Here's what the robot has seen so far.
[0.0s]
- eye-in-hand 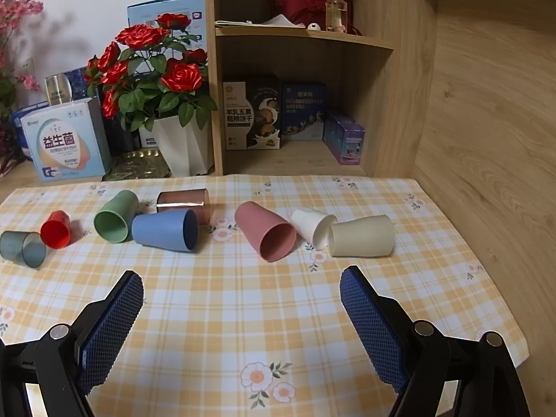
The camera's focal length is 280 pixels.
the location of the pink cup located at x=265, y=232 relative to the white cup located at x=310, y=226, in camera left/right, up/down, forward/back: 7.8 cm left, 0.5 cm down and 3.0 cm back
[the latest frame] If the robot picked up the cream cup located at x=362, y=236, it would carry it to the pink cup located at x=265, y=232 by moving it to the left in the frame.
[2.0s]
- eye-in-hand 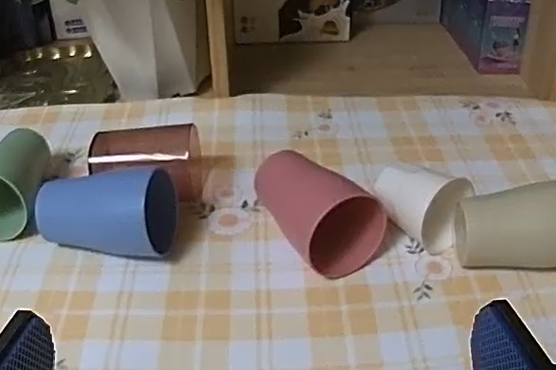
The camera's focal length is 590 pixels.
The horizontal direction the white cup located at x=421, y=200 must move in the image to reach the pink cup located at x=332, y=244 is left.
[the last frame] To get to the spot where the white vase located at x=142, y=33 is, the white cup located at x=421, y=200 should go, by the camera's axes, 25.5 cm left, 17.6 cm up and 21.1 cm forward.
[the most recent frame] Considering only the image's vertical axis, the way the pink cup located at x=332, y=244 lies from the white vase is down.
